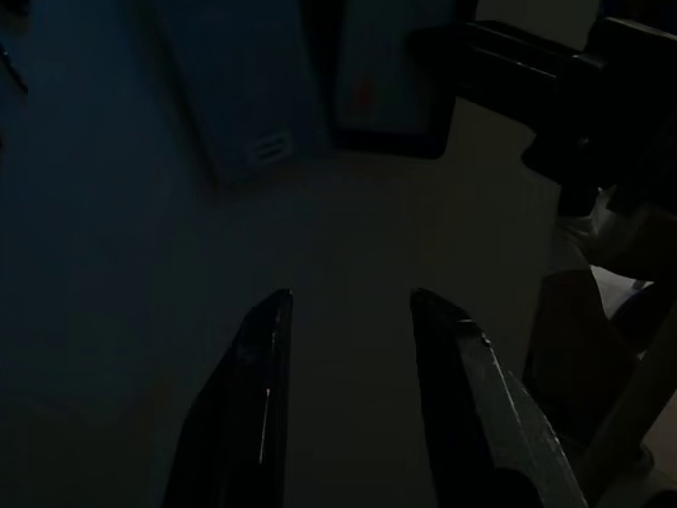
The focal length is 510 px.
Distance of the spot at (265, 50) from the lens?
21.4 centimetres.
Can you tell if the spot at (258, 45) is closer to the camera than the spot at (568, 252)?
Yep
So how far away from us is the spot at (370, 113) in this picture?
Roughly 26.2 centimetres from the viewpoint.
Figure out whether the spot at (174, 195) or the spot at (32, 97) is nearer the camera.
Going with the spot at (32, 97).
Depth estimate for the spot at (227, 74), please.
About 21.4 centimetres.
